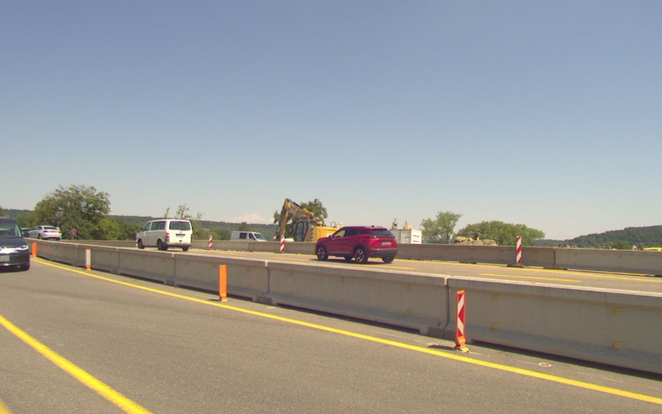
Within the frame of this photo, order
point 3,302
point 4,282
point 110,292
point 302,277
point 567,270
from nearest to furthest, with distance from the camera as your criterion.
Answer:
point 302,277, point 3,302, point 110,292, point 4,282, point 567,270

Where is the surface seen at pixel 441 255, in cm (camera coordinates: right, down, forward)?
(508, 216, 2206)

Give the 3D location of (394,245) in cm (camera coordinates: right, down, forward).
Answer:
(251, 146, 1874)

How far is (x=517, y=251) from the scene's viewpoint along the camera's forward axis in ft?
60.3

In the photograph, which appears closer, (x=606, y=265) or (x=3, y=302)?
(x=3, y=302)

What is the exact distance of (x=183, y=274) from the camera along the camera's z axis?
11.7 m

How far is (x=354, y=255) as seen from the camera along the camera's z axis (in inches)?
784

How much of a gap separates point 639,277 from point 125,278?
15634mm

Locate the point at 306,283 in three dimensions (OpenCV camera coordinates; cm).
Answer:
(-42, 129, 834)

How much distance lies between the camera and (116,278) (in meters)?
14.1

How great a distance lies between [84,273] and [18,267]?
363 cm

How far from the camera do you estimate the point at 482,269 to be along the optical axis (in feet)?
58.2

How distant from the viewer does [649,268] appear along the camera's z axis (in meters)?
15.2

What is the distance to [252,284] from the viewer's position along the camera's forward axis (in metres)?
9.58

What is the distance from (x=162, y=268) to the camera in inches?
498

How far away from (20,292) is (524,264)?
53.8 feet

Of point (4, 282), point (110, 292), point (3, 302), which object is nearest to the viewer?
point (3, 302)

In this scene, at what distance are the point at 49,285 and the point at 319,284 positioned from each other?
8.19 meters

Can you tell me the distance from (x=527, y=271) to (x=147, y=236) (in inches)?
940

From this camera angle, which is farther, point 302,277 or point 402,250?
point 402,250

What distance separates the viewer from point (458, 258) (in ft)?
69.7

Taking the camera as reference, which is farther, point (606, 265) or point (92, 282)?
point (606, 265)

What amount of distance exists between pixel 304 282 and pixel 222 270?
200 centimetres
